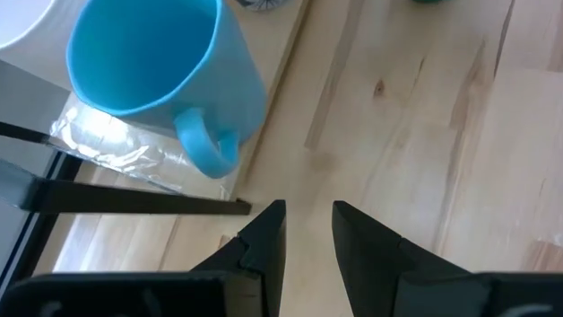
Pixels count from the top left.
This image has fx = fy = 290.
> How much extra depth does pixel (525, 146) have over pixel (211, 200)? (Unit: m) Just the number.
0.031
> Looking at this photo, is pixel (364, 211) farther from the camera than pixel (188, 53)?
yes
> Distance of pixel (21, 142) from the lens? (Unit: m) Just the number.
0.315
